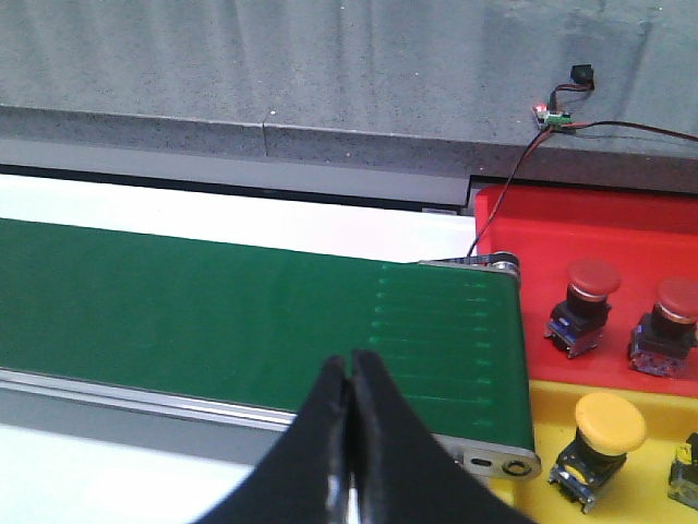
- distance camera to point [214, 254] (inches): 17
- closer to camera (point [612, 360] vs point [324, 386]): point [324, 386]
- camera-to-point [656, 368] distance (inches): 16
